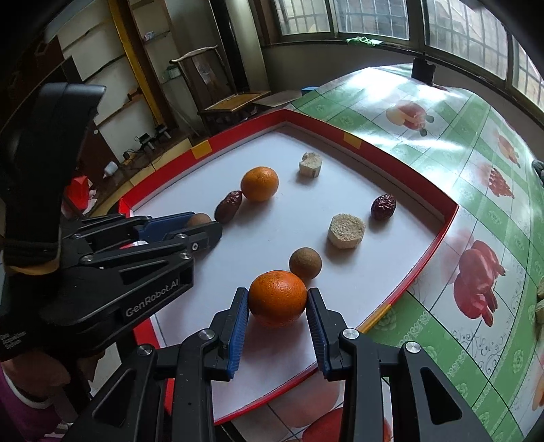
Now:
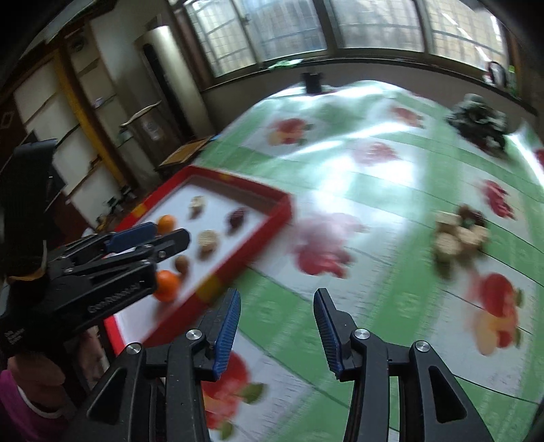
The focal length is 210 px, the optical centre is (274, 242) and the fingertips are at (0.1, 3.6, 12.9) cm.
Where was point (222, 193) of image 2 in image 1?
[339, 159]
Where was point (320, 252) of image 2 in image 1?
[475, 290]
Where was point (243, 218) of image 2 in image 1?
[392, 211]
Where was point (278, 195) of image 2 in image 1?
[435, 195]
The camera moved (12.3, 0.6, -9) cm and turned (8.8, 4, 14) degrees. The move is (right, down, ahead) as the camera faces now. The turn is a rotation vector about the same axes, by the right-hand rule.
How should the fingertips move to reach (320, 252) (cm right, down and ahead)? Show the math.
In image 1: (475, 290)
Lens distortion: too large to triangulate
Depth ~ 21.1 cm
Right of the camera ~ 4.8 cm
Down from the camera ~ 1.1 cm
Offset = (right, down, depth) - fingertips = (4.8, 1.1, 21.1) - (0.1, 3.6, 12.9) = (4.7, -2.5, 8.2) cm
Would closing now pinch that exact spot? no
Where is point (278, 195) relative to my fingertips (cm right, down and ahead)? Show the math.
In image 1: (435, 195)
Lens distortion: too large to triangulate
Depth ~ 25.6 cm
Right of the camera = (x - centre x) * depth / focal length = (278 - 274) * 25.6 / 210 = 0.5 cm
Down from the camera = (y - centre y) * depth / focal length = (195 - 242) * 25.6 / 210 = -5.7 cm
Offset = (right, down, depth) - fingertips = (0.5, -5.7, 25.6) - (0.1, 3.6, 12.9) = (0.4, -9.3, 12.7) cm
Would closing now pinch that exact spot? no
